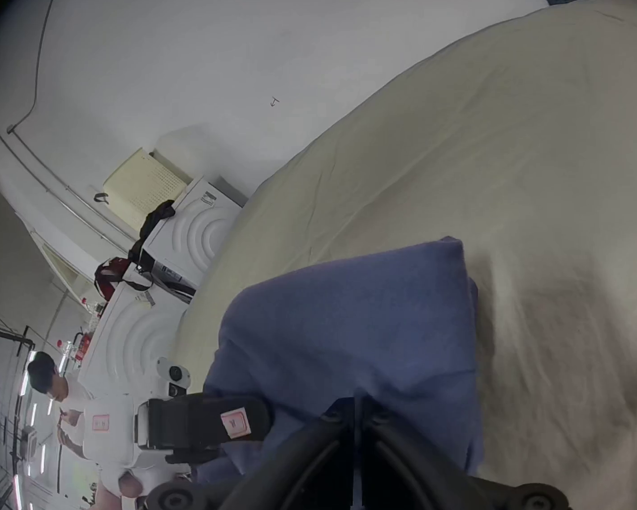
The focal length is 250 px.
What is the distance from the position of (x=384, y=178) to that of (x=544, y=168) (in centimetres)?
17.1

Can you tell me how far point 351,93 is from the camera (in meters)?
0.95

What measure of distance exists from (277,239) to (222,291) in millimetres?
229

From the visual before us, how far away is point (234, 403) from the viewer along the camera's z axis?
0.13m

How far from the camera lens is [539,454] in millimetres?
46

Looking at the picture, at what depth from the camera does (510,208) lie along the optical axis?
0.398 ft

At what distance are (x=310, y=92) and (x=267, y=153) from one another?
0.42 metres

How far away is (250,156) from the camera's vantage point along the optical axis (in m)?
1.35

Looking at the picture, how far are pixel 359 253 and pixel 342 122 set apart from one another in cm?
74.5

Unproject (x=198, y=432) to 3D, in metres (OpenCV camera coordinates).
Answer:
(-0.076, 0.099, 0.116)

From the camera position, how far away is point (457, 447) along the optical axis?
0.06 m

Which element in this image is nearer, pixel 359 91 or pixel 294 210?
pixel 294 210

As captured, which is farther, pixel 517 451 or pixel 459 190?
pixel 459 190

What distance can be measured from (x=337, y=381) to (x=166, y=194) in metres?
1.66

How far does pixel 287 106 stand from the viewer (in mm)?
1074

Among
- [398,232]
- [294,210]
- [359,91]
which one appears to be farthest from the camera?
[359,91]

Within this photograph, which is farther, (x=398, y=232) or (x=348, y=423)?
(x=398, y=232)

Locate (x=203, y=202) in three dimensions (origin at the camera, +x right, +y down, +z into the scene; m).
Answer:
(-0.642, -0.297, 1.327)

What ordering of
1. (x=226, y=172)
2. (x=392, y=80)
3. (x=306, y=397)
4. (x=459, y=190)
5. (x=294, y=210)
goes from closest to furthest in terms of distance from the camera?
(x=306, y=397) → (x=459, y=190) → (x=294, y=210) → (x=392, y=80) → (x=226, y=172)

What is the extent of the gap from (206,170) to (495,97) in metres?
1.62

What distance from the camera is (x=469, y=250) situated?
130 mm

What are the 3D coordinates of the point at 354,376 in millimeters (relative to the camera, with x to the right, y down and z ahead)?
(15, 53, 102)

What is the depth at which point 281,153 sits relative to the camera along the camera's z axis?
50.43 inches
